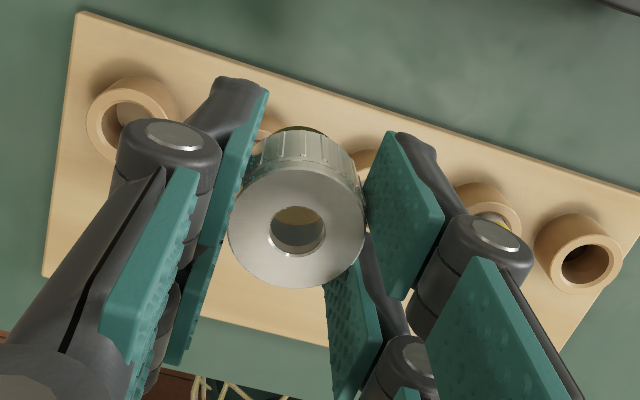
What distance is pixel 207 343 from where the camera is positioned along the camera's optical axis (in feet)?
1.04

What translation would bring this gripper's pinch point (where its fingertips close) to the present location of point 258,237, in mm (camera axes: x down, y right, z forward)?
(2, -9, -2)

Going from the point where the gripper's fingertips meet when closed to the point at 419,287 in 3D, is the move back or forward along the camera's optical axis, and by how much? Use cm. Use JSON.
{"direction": "back", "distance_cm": 2.9}

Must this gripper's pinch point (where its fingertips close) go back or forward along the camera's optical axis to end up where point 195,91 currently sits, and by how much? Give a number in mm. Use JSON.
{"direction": "forward", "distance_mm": 111}

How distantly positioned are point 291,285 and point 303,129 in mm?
46

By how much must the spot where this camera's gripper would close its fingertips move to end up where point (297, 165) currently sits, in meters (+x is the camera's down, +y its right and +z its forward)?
(-0.014, 0.000, -0.008)

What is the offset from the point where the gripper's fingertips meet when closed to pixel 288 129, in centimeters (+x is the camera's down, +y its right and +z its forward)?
(-2.7, -0.4, 2.6)

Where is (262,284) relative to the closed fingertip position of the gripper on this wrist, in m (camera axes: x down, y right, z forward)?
(0.039, -0.025, 0.158)

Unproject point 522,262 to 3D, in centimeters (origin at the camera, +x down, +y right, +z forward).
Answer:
(1.0, 3.4, 8.9)

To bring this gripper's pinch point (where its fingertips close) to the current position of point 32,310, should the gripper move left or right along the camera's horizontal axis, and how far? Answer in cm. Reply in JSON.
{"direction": "left", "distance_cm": 2.3}

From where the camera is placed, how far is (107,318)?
50 millimetres

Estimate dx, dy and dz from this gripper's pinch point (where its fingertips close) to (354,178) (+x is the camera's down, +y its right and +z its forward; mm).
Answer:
(-12, 14, 4)

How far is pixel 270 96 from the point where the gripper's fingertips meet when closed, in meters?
0.13

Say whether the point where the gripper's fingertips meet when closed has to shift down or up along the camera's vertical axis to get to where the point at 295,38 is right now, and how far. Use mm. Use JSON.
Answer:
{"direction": "up", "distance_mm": 78}

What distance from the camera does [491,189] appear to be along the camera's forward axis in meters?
0.26

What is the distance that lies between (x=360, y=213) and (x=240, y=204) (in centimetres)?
2.8

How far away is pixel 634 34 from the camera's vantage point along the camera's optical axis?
0.24 metres

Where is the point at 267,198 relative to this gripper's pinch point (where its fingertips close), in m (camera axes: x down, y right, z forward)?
(-0.007, -0.006, -0.006)

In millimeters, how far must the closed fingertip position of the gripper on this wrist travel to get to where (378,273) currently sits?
23

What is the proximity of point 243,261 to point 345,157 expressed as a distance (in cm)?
3.7
